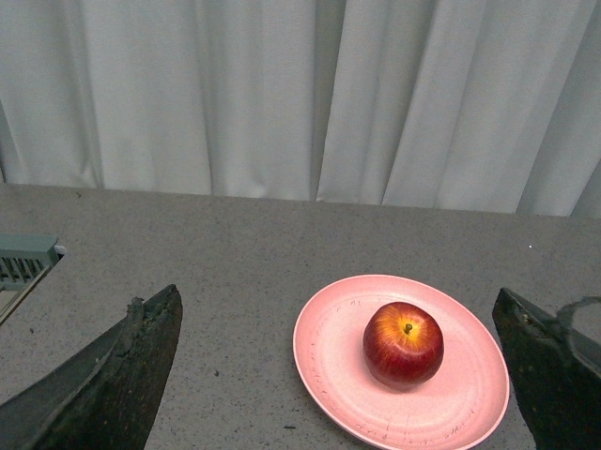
Which one is the hand closer to, the plate at <452, 412> or the apple at <404, 346>?

The apple.

